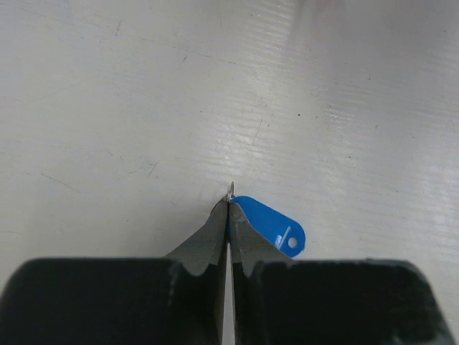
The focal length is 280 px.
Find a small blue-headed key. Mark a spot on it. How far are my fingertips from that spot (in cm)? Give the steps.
Where the fingertips would meet: pixel (227, 209), depth ≈ 14.9 cm
Small blue-headed key: pixel (280, 229), depth ≈ 15.6 cm
Ahead = object depth − fingertip depth = 15.6 − 14.9 = 0.7 cm
Right of the fingertips ≈ 2.9 cm
Down from the fingertips ≈ 1.2 cm
Total distance = √(ahead² + right² + down²) = √(0.7² + 2.9² + 1.2²) = 3.2 cm
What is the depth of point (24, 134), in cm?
15.6
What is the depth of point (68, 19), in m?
0.163
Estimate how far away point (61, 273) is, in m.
0.033
